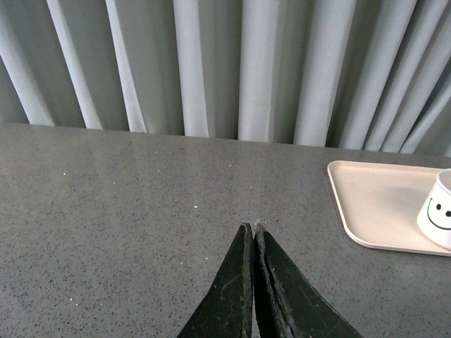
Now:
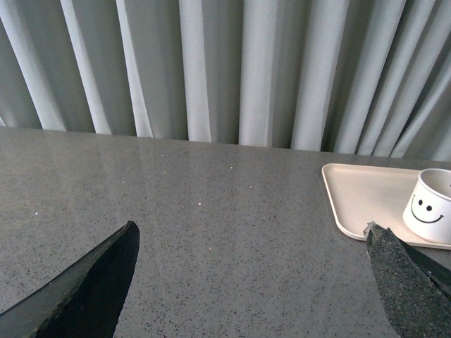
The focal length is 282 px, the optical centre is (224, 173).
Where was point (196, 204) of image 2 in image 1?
[192, 207]
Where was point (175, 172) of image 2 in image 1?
[169, 171]
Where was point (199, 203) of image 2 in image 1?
[195, 206]
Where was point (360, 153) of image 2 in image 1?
[368, 148]
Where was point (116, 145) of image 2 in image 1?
[107, 141]
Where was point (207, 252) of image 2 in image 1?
[203, 263]
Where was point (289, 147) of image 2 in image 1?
[291, 142]
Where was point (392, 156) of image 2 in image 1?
[402, 152]
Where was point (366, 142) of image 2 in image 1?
[374, 137]
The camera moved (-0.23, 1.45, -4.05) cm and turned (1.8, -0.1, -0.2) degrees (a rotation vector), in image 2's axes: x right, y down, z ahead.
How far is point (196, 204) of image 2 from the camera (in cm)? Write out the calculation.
In image 1: (192, 207)
Lens distortion: small
With the camera's turn undone = (192, 207) rotated by (-1.8, 0.1, 0.2) degrees = (192, 216)
Disparity in y = 216 − 204 = 12 px
Pixels from centre = 216 − 173 = 43 px
Depth = (focal length × move down − pixels from centre × move ahead) ÷ disparity = (282 × 1.45 − 43 × (-4.05)) ÷ 12 = (408.9 − (-174.15)) ÷ 12 = 583.05 ÷ 12 = 48.6 cm
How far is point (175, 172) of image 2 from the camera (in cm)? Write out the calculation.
In image 1: (169, 171)
Lens distortion: small
With the camera's turn undone = (169, 171) rotated by (-1.8, 0.1, 0.2) degrees = (169, 180)
Disparity in y = 180 − 172 = 8 px, too small to triangulate
Estimated depth ≈ 58.3 cm
